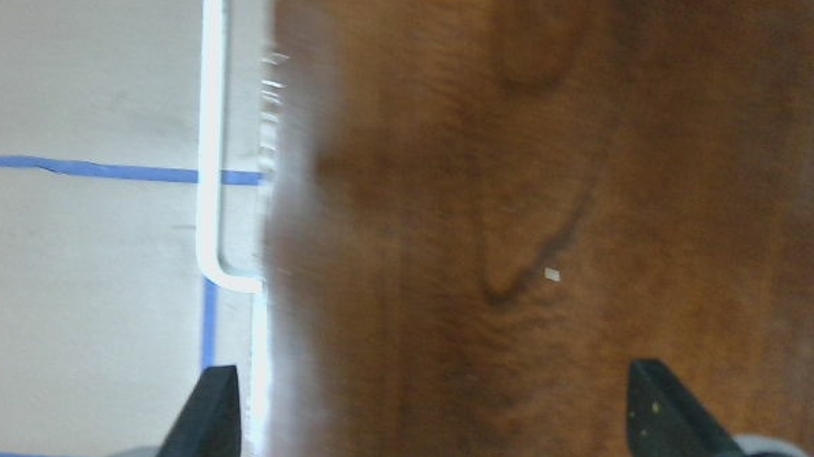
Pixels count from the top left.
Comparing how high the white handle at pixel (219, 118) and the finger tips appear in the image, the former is higher.
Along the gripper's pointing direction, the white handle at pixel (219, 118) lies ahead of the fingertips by 12 inches.
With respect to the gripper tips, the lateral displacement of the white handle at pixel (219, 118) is 5 inches left.
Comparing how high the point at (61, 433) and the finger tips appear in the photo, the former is lower.
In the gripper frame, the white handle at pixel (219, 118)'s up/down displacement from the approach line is 2 inches up.
